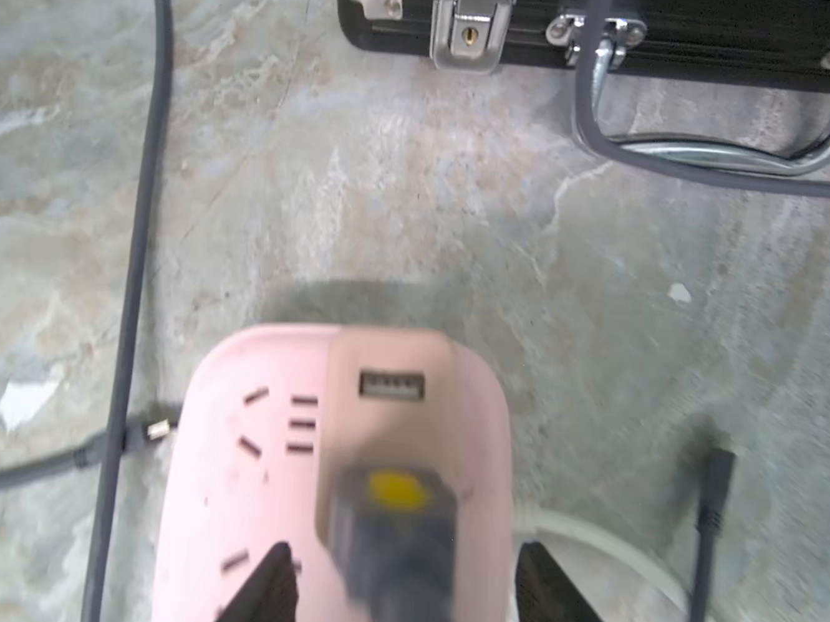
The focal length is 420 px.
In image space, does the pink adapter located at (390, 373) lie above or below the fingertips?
In the photo, the pink adapter located at (390, 373) is above the fingertips.
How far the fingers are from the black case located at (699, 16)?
19.5 cm away.
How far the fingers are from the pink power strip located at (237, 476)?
5.5 cm away.
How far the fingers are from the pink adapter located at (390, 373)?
4.4 cm away.
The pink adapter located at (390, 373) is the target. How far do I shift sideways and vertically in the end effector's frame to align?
Move 0.3 cm to the left and 2.5 cm up.
